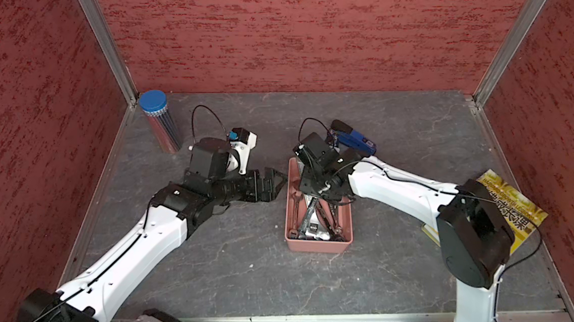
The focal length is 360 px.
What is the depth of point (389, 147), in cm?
110.2
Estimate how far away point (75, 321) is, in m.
0.402
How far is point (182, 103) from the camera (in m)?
1.218
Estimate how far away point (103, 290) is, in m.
0.440
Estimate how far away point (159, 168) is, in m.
1.053
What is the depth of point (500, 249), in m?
0.514
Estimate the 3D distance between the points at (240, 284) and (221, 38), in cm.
68.3
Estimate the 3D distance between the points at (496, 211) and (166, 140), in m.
0.835
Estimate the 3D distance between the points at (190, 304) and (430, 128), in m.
0.848
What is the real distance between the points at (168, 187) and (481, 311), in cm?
54.1
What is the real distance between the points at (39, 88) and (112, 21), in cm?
32.6
